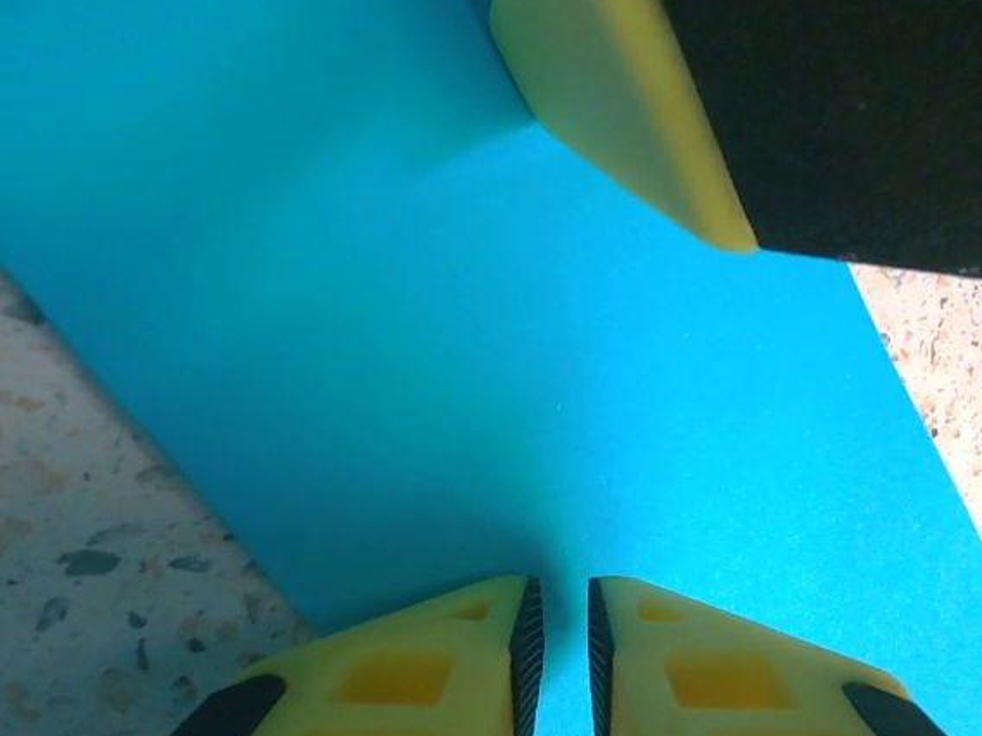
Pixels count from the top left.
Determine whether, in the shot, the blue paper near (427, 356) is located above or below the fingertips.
above
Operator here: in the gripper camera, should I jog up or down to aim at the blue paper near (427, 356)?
up
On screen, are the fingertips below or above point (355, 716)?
above
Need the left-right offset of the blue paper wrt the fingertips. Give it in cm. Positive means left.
1.7
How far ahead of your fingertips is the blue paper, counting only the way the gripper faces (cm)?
0.6
